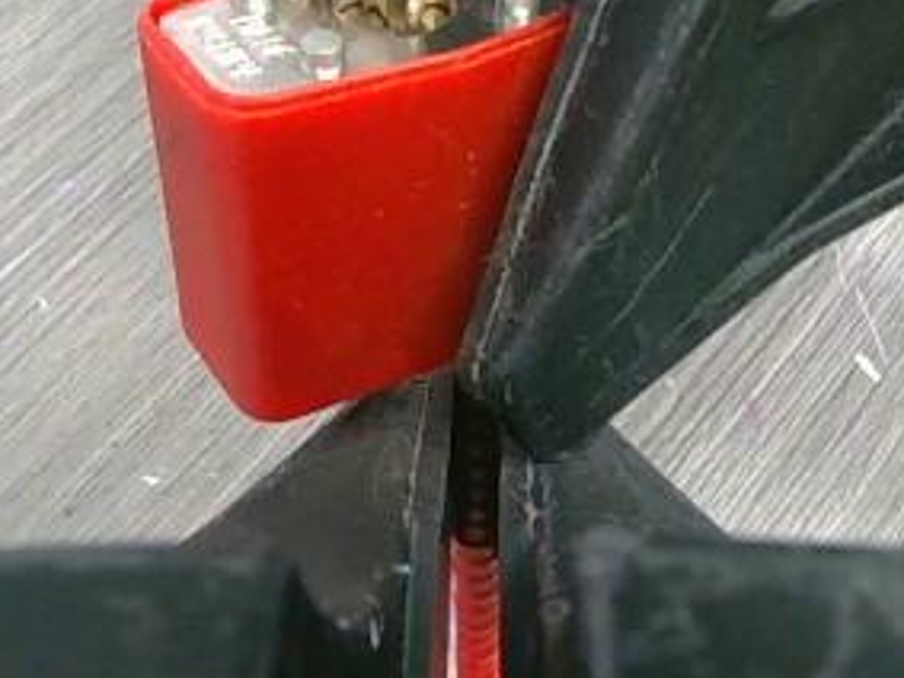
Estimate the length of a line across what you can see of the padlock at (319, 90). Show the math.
True size ≈ 2.9 cm
Endpoints: (141, 29), (519, 159)
Size in pixels = sqrt((519 - 141)^2 + (159 - 29)^2) = 400 px
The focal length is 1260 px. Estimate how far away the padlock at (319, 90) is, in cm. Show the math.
Distance = focal length * true size / size in pixels = 1260 * 2.9 / 400 = 9.1 cm
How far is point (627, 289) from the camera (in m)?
0.09
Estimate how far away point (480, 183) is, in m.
0.09
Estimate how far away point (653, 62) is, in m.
0.08
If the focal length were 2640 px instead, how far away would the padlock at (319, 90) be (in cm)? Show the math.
Distance = focal length * true size / size in pixels = 2640 * 2.9 / 400 = 19.1 cm
